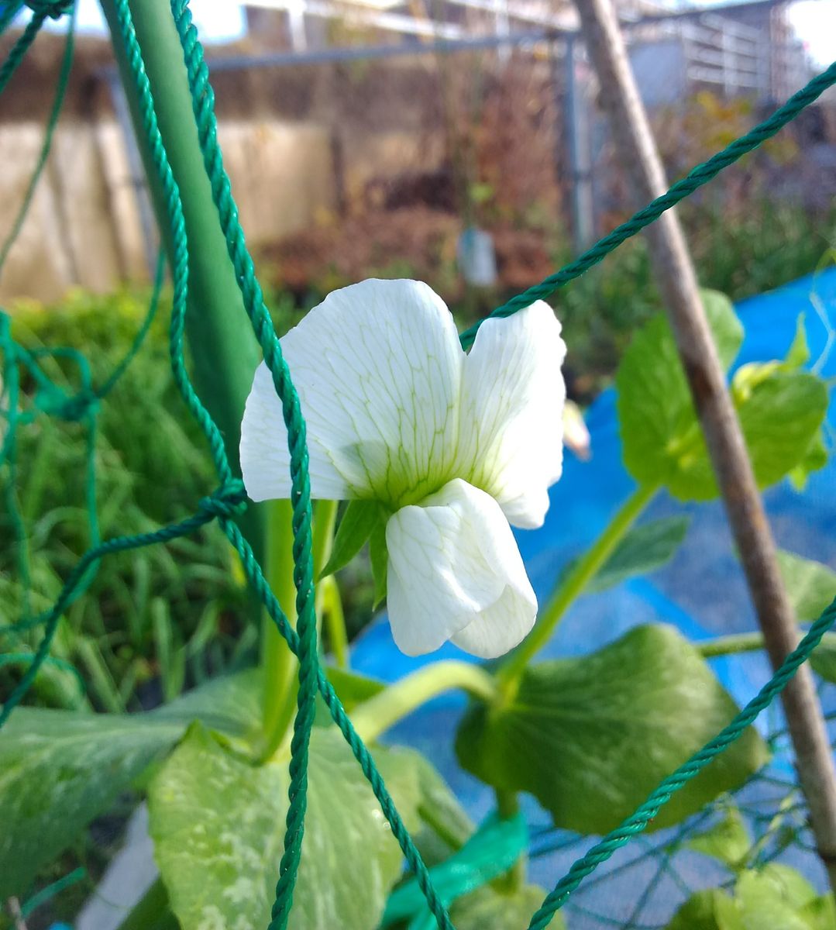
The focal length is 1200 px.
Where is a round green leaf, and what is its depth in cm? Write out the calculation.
Position in the image: (610, 731)
Edges: (456, 749), (755, 731)
Span in the image = √((755 - 456)² + (749 - 731)²) = 300 px
Real span ≈ 4.0 cm
Depth = focal length · real span / span in the image = 1200 · 4.0 / 300 = 16.0 cm
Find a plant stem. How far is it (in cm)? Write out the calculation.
Position in the image: (272, 638)
Edges: (266, 759), (281, 501)
Span in the image = √((281 - 266)² + (759 - 501)²) = 258 px
Real span ≈ 3.2 cm
Depth = focal length · real span / span in the image = 1200 · 3.2 / 258 = 14.9 cm
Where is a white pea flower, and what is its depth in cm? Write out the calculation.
Position in the image: (425, 450)
Edges: (349, 288), (514, 642)
Span in the image = √((514 - 349)² + (642 - 288)²) = 391 px
Real span ≈ 3.7 cm
Depth = focal length · real span / span in the image = 1200 · 3.7 / 391 = 11.4 cm
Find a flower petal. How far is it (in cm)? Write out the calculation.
Position in the image: (515, 412)
Edges: (514, 524), (519, 311)
Span in the image = √((519 - 514)² + (524 - 311)²) = 213 px
Real span ≈ 2.1 cm
Depth = focal length · real span / span in the image = 1200 · 2.1 / 213 = 11.8 cm
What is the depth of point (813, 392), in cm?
17.0
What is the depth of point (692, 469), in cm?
18.1
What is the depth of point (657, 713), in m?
0.159
